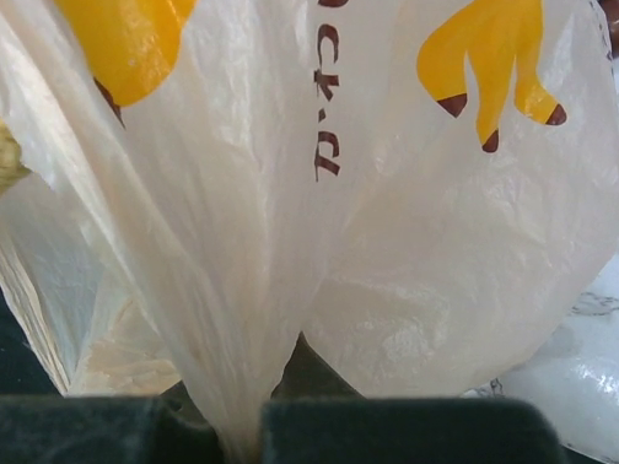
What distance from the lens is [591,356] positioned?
0.242 metres

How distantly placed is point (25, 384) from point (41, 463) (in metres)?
0.394

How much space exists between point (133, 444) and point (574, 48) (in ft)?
0.717

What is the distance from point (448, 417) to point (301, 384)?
0.055m

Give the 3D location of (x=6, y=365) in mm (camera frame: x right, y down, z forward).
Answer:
(-236, 104, 360)

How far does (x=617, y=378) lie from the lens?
9.39 inches

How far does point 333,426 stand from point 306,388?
0.053 metres

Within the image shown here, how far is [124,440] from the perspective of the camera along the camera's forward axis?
31 mm

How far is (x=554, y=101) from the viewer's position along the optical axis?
0.638 feet

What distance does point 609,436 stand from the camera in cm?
24.0

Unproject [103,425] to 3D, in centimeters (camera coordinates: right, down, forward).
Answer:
(-1.4, 1.3, 3.2)

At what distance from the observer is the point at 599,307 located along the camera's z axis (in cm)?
24.0

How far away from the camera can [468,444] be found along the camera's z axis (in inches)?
1.25

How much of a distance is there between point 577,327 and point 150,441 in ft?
0.847

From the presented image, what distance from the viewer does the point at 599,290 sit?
24.0 cm

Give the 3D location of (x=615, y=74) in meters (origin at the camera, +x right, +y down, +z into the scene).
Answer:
(0.145, -0.075, 0.235)

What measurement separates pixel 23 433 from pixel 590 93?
22.6 cm

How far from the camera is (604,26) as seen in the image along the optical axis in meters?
0.209
